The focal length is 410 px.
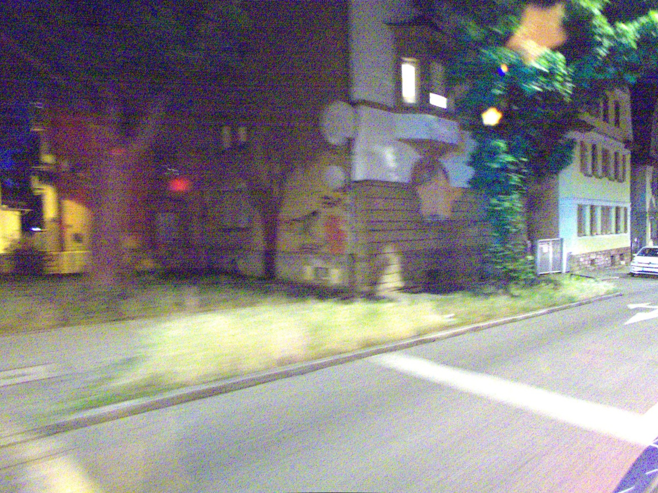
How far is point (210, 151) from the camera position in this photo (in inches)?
714

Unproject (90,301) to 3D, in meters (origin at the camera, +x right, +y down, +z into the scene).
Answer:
(-4.52, 1.00, 7.81)

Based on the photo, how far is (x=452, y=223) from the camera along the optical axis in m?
13.1

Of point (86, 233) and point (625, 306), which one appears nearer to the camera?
point (86, 233)

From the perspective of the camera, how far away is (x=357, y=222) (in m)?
10.9

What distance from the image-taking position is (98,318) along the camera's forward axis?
700 centimetres

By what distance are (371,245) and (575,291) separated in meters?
5.58

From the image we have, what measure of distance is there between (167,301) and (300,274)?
5428 mm

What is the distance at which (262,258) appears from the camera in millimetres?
14839

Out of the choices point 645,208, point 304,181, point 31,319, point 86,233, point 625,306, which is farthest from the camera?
point 645,208

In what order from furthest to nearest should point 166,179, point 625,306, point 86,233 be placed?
point 166,179
point 625,306
point 86,233

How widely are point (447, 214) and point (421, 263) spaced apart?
6.65ft

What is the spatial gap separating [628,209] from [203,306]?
87.3 ft

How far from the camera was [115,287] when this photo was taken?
8670 millimetres

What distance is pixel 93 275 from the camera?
8830 millimetres

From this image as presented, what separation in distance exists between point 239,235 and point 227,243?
116cm

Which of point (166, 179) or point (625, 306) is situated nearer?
point (625, 306)

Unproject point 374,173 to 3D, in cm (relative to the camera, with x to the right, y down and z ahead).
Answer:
(121, -189, 1087)

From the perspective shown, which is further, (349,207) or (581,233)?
(581,233)

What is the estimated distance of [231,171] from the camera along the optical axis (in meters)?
16.6

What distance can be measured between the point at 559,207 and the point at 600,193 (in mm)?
3453

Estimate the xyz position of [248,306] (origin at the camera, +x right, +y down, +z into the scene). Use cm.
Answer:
(-166, 120, 847)

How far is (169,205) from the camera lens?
18.9 meters
